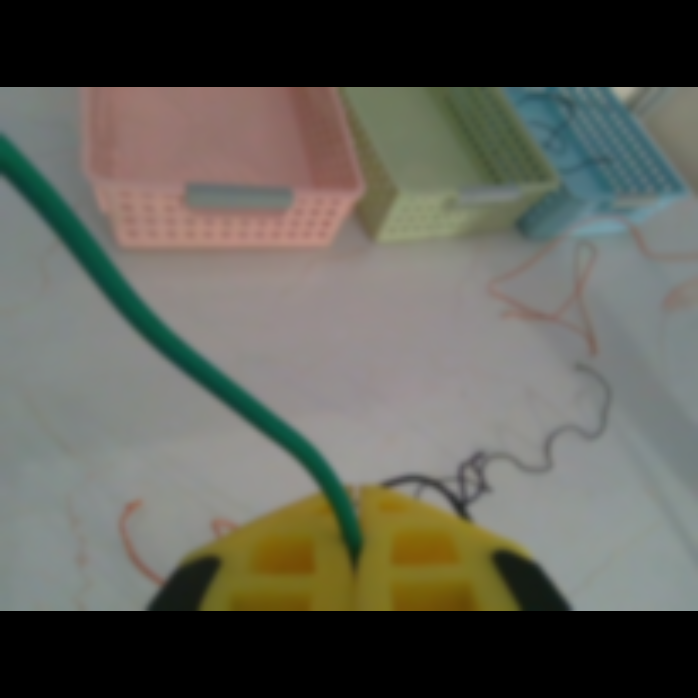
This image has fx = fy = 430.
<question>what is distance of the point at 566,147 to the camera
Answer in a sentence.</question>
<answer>The distance from the camera to the point at 566,147 is 64.6 cm.</answer>
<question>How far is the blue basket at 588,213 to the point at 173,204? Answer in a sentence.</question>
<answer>The blue basket at 588,213 and the point at 173,204 are 44.6 cm apart.</answer>
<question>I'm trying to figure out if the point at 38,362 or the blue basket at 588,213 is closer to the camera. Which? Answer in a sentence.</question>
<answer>In the comparison between the point at 38,362 and the blue basket at 588,213, the closer to the camera is the point at 38,362.</answer>
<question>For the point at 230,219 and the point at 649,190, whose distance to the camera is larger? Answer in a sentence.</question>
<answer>Between the point at 230,219 and the point at 649,190, the object deeper in the scene is the point at 649,190.</answer>
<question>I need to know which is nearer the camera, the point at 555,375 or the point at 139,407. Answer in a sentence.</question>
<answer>Depth-wise, of the point at 555,375 and the point at 139,407, the nearer is the point at 139,407.</answer>
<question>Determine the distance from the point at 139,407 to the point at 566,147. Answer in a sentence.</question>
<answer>The point at 139,407 and the point at 566,147 sit about 68.4 cm from each other.</answer>
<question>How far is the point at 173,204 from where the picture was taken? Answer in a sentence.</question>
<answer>Seen from the camera, the point at 173,204 lies at a depth of 31.8 cm.</answer>
